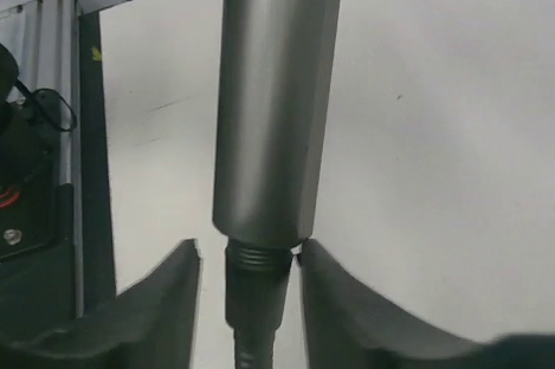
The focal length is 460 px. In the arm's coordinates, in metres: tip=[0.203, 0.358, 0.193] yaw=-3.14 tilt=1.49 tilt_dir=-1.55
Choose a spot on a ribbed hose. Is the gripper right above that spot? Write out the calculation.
Ribbed hose: at (252, 350)
Spot straight below the gripper: (251, 251)
Error right in the picture ≈ -0.002 m
Error up in the picture ≈ -0.027 m
Picture right, in the arm's axes = (cos(yaw), sin(yaw)) = (cos(-3.14), sin(-3.14)) = (-1.000, -0.002)
Picture up, in the arm's axes = (-sin(yaw), cos(yaw)) = (0.002, -1.000)
Move = error right × picture right + error up × picture up = -0.002 × (-1.000, -0.002) + (-0.027) × (0.002, -1.000) = (0.002, 0.027) m
Target = tip + move = (0.203, 0.358) + (0.002, 0.027) = (0.205, 0.385) m
Distance to move = √(0.002² + 0.027²) = 0.027 m
Lined up (within 0.02 m)? 0.027 ≥ 0.02, so no
